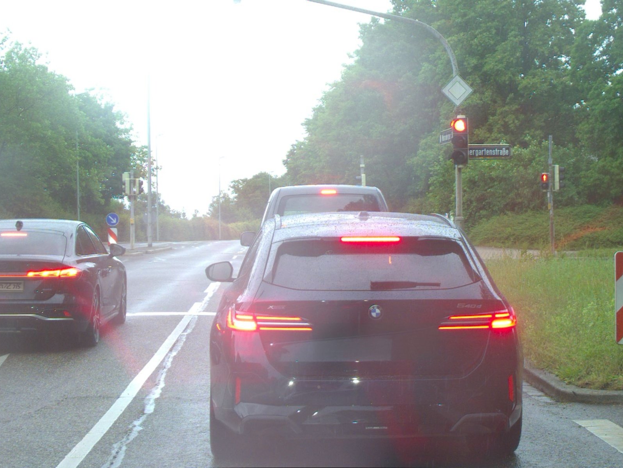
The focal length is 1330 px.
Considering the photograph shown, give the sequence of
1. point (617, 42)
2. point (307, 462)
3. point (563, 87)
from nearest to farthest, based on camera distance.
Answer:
point (307, 462) < point (617, 42) < point (563, 87)

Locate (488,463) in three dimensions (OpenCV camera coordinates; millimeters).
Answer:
(1015, 1307, 7659)

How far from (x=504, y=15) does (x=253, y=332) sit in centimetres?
5792

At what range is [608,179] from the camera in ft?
172

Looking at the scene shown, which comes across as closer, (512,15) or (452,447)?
(452,447)

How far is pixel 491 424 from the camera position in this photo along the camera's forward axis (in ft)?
24.2

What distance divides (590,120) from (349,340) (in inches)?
2153

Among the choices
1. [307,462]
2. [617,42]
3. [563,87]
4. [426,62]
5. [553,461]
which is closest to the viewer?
[307,462]

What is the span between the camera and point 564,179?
52.8m

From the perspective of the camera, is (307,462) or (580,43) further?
(580,43)

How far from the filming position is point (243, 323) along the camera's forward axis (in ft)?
24.4

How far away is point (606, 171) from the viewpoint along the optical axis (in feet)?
173

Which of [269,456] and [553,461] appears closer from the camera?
[269,456]

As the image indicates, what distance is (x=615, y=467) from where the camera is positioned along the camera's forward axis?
7456 millimetres

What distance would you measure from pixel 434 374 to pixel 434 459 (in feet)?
1.54

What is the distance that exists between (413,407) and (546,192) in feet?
153

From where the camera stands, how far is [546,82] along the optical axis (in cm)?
5986

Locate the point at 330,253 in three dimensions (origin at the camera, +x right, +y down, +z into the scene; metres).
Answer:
(0.10, 0.11, 7.43)

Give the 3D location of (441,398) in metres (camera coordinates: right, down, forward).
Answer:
(0.71, 0.90, 7.32)

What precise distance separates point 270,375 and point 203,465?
0.60m

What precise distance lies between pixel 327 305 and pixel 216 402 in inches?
31.5

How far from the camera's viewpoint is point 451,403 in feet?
23.9

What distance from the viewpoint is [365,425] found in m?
7.26
